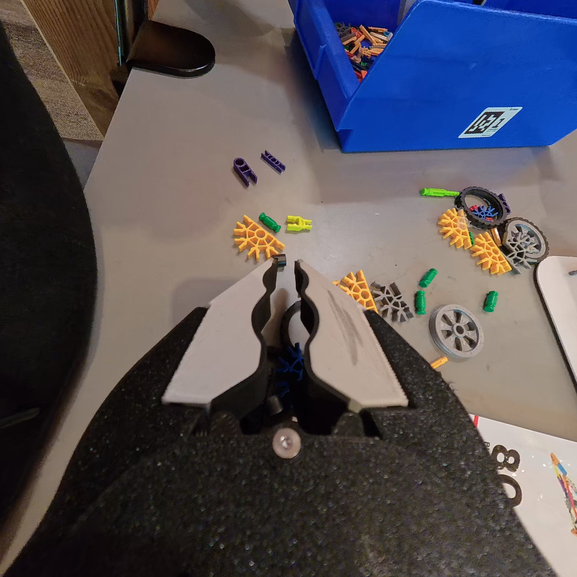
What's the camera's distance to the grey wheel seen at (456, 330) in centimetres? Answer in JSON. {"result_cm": 18.0}
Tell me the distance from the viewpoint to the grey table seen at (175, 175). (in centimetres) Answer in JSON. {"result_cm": 18.5}
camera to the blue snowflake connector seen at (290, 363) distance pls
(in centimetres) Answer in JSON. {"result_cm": 14.4}
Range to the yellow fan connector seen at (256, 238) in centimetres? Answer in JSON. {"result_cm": 17.2}
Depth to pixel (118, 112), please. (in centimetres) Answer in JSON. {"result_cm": 19.5}
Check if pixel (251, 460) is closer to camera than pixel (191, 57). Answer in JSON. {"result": true}
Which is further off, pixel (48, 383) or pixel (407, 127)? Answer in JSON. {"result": "pixel (407, 127)"}
